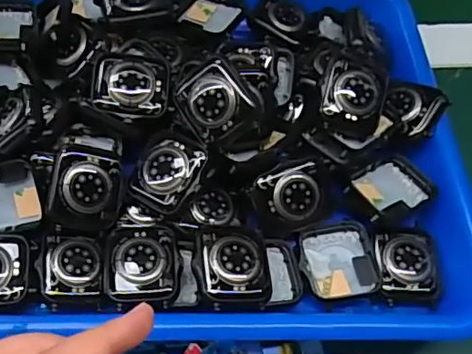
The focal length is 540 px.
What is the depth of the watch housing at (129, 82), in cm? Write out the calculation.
Edges: (91, 86), (168, 86)
Physical size: about 4.1 cm
Size in the image = 168 - 91 = 77 px
Depth = focal length * physical size / size in the image = 540 * 4.1 / 77 = 28.8 cm
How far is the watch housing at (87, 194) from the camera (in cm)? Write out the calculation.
Edges: (83, 147), (83, 233)
Physical size: about 4.3 cm
Size in the image = 233 - 147 = 86 px
Depth = focal length * physical size / size in the image = 540 * 4.3 / 86 = 27.0 cm
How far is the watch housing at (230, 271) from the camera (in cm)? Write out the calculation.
Edges: (234, 230), (234, 304)
Physical size: about 3.6 cm
Size in the image = 304 - 230 = 74 px
Depth = focal length * physical size / size in the image = 540 * 3.6 / 74 = 26.3 cm
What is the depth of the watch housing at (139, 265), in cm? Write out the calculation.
Edges: (153, 226), (153, 304)
Physical size: about 3.8 cm
Size in the image = 304 - 226 = 78 px
Depth = focal length * physical size / size in the image = 540 * 3.8 / 78 = 26.3 cm
